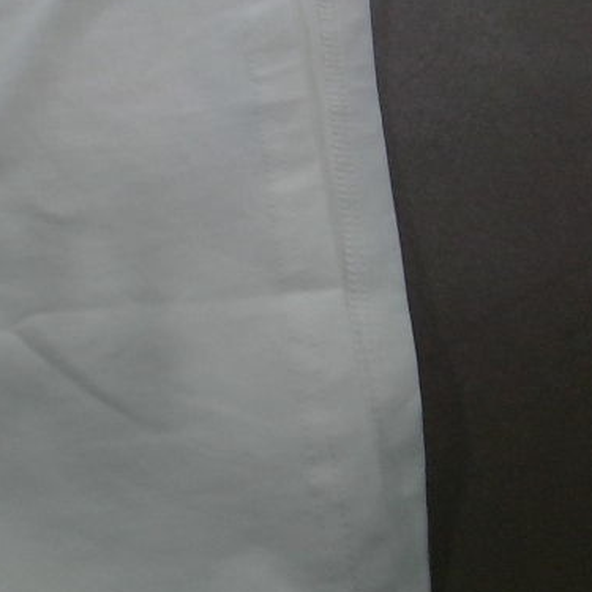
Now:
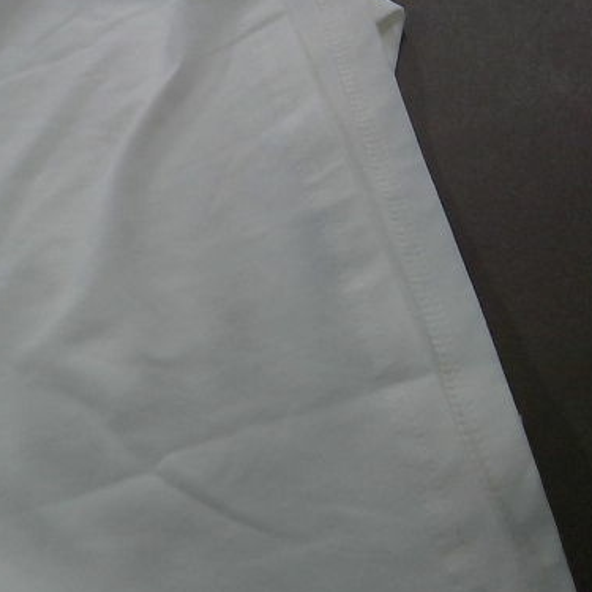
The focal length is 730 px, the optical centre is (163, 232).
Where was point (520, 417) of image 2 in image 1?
[411, 348]
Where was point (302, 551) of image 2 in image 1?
[159, 438]
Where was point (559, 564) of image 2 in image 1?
[415, 493]
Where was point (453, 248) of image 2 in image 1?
[386, 176]
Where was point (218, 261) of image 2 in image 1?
[142, 129]
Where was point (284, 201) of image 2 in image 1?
[228, 87]
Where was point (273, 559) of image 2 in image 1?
[127, 441]
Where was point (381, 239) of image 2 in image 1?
[318, 149]
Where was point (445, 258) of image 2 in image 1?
[376, 183]
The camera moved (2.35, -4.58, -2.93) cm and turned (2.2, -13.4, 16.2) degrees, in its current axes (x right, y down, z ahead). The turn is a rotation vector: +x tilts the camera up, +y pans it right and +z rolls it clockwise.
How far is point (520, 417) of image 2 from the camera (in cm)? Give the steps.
Match in image 1: (411, 348)
Lens distortion: small
Corrected for the turn = (411, 348) rotated by (-2.2, 13.4, -16.2) degrees = (653, 283)
Disparity in y = 283 - 417 = -134 px
Pixels from centre = 283 - 232 = 51 px
Depth = (focal length * move down - pixels from centre * move ahead) / disparity = (730 * (-4.58) - 51 * (-2.93)) / (-134) = (-3343.4 - (-149.43)) / (-134) = -3193.97 / (-134) = 23.8 cm
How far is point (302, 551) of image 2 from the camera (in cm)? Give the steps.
Match in image 1: (159, 438)
Lens distortion: small
Corrected for the turn = (159, 438) rotated by (-2.2, 13.4, -16.2) degrees = (397, 444)
Disparity in y = 444 - 551 = -107 px
Pixels from centre = 444 - 232 = 212 px
Depth = (focal length * move down - pixels from centre * move ahead) / disparity = (730 * (-4.58) - 212 * (-2.93)) / (-107) = (-3343.4 - (-621.16)) / (-107) = -2722.24 / (-107) = 25.4 cm
